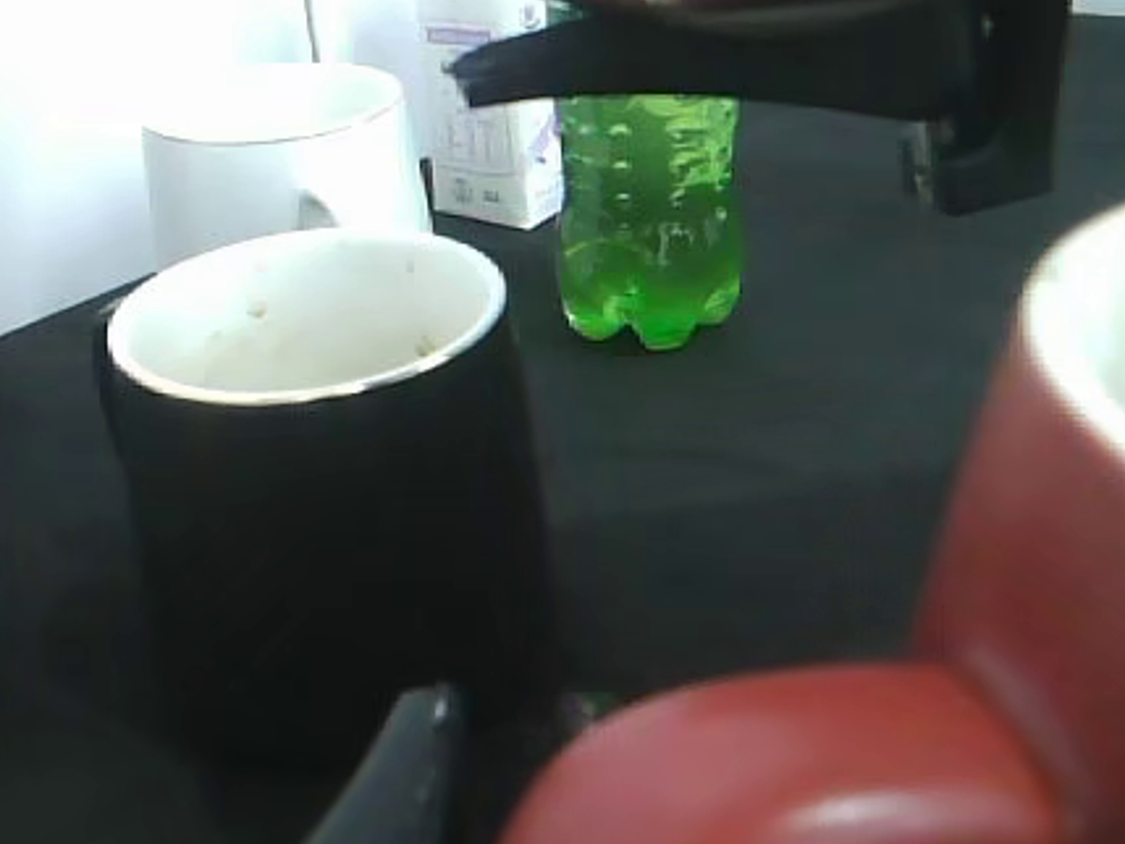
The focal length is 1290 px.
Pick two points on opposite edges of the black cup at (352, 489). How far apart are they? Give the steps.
Actual size ≈ 8.0 cm
Endpoints: (134, 533), (532, 453)
Size in pixels = √((532 − 134)² + (533 − 453)²) = 406 px
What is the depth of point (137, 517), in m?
0.26
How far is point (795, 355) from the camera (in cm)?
39.3
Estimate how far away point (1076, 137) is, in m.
0.53
